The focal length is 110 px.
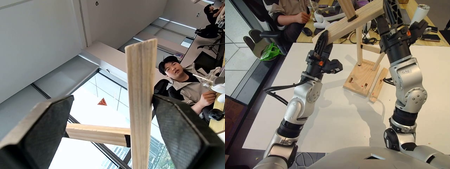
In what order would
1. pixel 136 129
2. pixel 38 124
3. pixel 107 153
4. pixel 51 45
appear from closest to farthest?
pixel 38 124, pixel 136 129, pixel 107 153, pixel 51 45

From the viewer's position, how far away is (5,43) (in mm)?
1234

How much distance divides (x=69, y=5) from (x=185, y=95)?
1933 mm

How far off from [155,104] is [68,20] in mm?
2050

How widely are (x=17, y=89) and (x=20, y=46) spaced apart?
637 millimetres

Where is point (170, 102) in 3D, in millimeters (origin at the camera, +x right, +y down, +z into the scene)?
(38, 8, 69)

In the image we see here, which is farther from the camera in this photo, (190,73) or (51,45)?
(51,45)

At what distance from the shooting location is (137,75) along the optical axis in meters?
0.082

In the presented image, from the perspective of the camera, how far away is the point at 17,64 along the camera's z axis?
1.442 metres

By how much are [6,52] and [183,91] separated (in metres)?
2.046

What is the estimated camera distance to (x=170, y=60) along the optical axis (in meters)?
1.038

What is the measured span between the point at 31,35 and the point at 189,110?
1.886m

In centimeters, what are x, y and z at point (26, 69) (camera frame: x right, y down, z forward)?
(-125.0, -31.6, 155.9)

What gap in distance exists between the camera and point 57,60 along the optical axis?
1.872 metres

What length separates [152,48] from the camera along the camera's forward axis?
0.077 metres

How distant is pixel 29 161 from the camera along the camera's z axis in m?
0.050

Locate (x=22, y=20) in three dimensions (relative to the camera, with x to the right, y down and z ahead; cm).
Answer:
(-106.8, -83.4, 124.9)

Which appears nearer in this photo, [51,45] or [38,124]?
[38,124]

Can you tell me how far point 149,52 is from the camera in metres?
0.077

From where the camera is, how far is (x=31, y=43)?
4.759 ft

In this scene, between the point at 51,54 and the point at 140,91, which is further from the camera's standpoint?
the point at 51,54

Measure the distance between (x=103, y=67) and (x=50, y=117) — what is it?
2116mm

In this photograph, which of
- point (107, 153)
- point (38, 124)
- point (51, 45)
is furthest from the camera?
point (51, 45)
